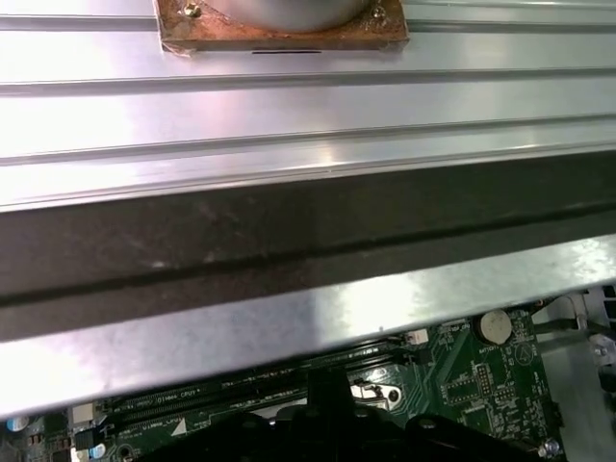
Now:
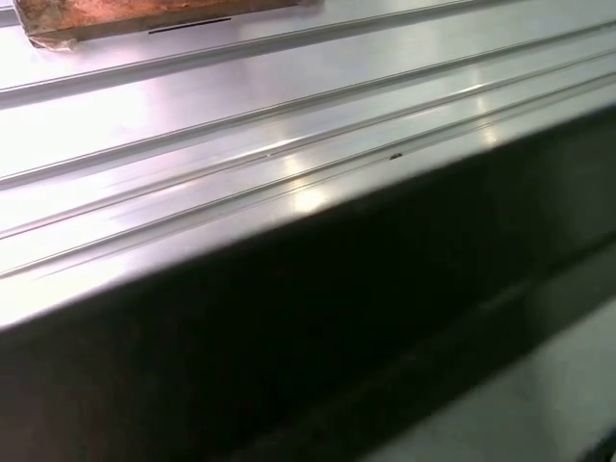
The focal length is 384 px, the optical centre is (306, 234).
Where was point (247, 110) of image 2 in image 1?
[317, 129]
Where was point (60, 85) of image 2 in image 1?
[175, 82]
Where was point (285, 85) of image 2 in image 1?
[354, 114]
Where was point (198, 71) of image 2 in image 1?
[284, 90]
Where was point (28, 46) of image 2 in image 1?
[157, 49]
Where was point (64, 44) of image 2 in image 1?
[186, 52]
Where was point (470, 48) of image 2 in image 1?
[529, 112]
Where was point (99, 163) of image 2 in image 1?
[190, 149]
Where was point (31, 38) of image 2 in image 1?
[163, 43]
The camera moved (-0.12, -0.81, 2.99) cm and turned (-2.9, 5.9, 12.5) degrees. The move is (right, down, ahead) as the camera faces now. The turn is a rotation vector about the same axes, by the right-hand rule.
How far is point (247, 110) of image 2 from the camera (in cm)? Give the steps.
Same point in image 1: (317, 129)
Lens distortion: small
With the camera's turn undone = (317, 129) rotated by (2.9, -5.9, -12.5) degrees = (252, 112)
Disparity in x = 252 - 247 = 5 px, too small to triangulate
Estimated depth: about 20.7 cm
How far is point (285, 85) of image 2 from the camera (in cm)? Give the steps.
Same point in image 1: (354, 114)
Lens distortion: small
With the camera's turn undone = (354, 114) rotated by (2.9, -5.9, -12.5) degrees = (285, 90)
Disparity in y = 90 - 85 = 5 px, too small to triangulate
Estimated depth: about 21.5 cm
